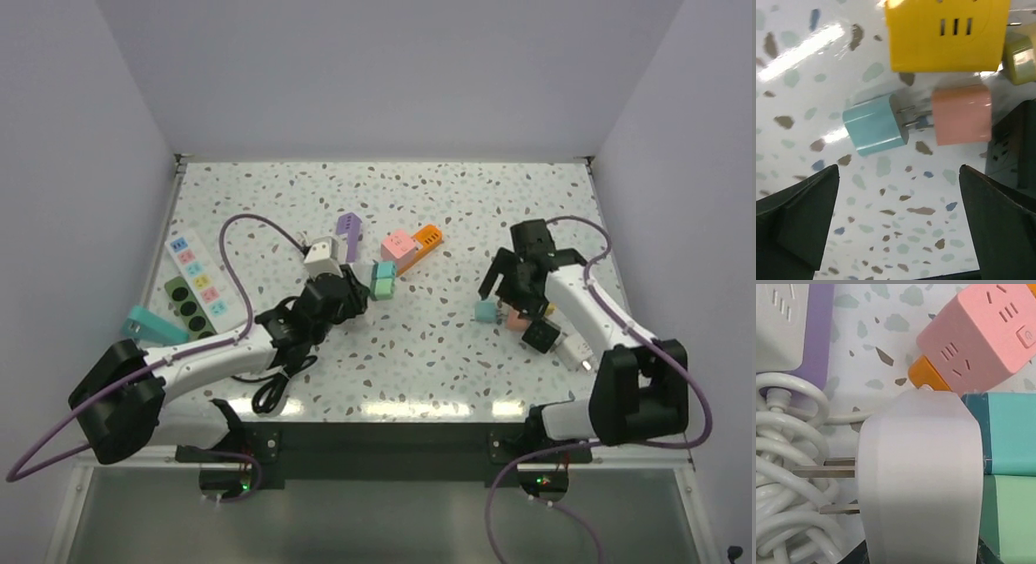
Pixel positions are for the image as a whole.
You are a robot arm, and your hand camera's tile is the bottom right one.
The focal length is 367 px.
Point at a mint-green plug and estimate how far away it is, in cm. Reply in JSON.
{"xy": [1024, 521], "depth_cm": 15.9}
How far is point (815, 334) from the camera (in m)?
0.216
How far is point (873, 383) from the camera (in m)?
0.277
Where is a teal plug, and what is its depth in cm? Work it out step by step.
Pixel: (1021, 434)
Opposite edges: (1011, 393), (1011, 475)
Span in pixels = 475 - 393 = 82 px
Actual span ≈ 4.0 cm
Distance = focal length × actual span / span in pixels = 367 × 4.0 / 82 = 17.9 cm
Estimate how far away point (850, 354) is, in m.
0.272
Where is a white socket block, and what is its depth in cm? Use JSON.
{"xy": [921, 485], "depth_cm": 8.5}
